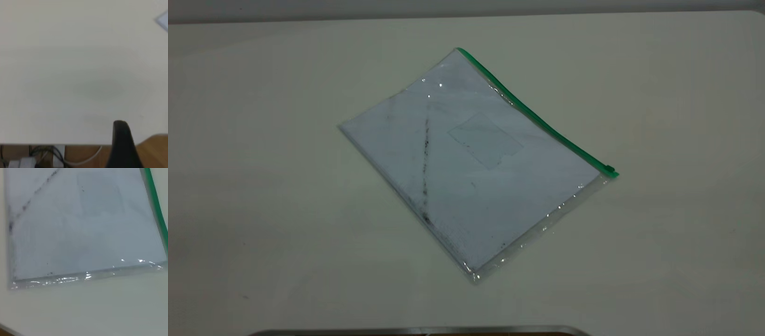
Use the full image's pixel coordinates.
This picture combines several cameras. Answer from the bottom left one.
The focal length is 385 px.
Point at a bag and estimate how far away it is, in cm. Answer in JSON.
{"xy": [76, 209], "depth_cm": 59.0}
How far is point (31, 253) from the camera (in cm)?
54.3
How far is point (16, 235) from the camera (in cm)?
55.7
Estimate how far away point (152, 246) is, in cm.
56.6
